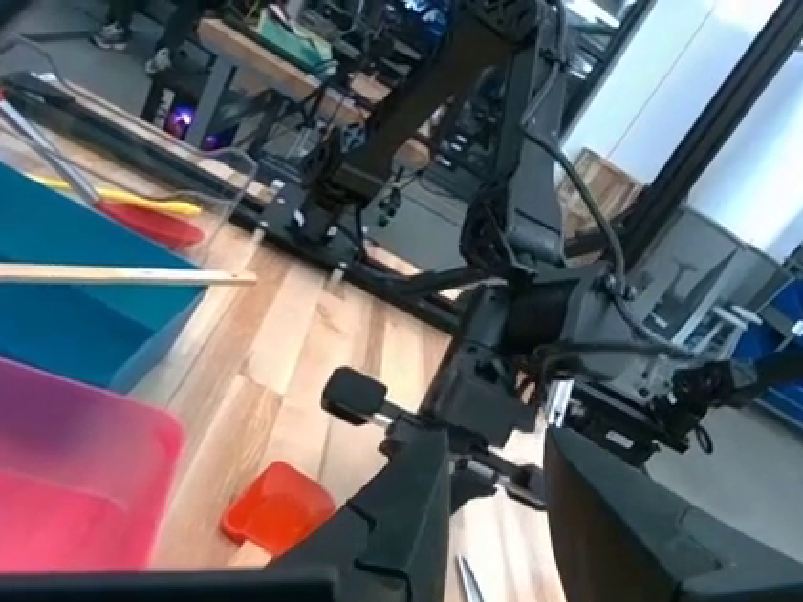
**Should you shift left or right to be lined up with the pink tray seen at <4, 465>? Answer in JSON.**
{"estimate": "left"}

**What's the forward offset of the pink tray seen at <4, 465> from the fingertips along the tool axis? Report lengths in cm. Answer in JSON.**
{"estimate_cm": 20.1}

